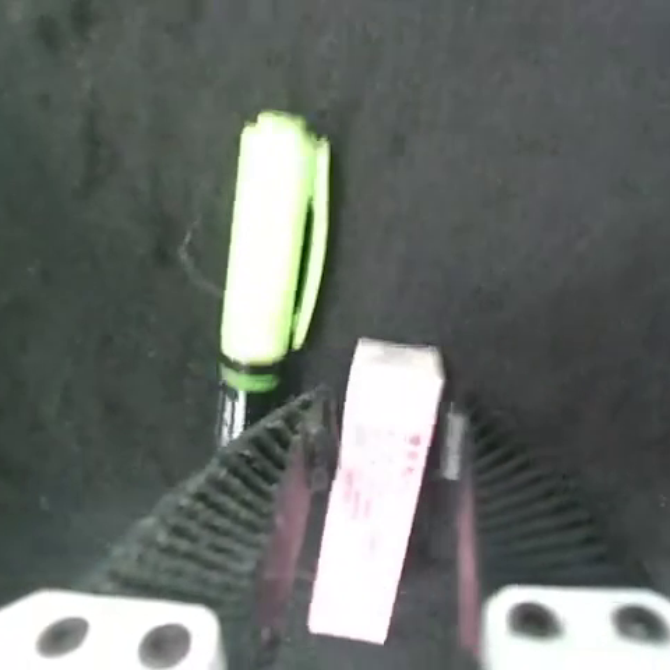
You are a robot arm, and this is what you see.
Along the camera's viewing axis, the pink-white eraser at pixel (x=373, y=489) is 123 mm out.
The pink-white eraser at pixel (x=373, y=489) measures 17 mm across.
The distance from the camera to the green pen at pixel (x=270, y=251) is 109 mm.
